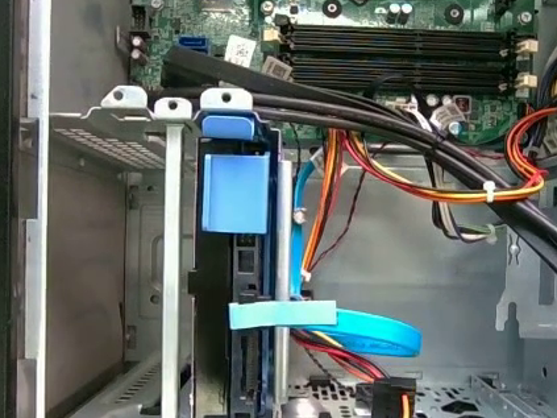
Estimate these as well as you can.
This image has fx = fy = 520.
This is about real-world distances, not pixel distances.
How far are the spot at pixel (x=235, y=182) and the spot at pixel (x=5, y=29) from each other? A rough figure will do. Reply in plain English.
Measured point to point, the spot at pixel (x=235, y=182) and the spot at pixel (x=5, y=29) are 8 centimetres apart.
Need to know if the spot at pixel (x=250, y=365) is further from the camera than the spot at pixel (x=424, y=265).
no
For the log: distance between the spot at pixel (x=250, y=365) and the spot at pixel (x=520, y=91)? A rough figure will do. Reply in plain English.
Measured in 3D, the distance from the spot at pixel (x=250, y=365) to the spot at pixel (x=520, y=91) is 24 centimetres.
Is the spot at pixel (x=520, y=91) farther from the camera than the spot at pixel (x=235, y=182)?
yes
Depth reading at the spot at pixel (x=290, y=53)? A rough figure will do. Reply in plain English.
The camera is separated from the spot at pixel (x=290, y=53) by 32 centimetres.
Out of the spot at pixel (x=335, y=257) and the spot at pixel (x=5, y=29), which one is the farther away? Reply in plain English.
Of the spot at pixel (x=335, y=257) and the spot at pixel (x=5, y=29), the one sitting further away is the spot at pixel (x=335, y=257).
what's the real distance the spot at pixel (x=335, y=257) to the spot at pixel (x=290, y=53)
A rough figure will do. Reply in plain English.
The straight-line distance between the spot at pixel (x=335, y=257) and the spot at pixel (x=290, y=53) is 13 centimetres.
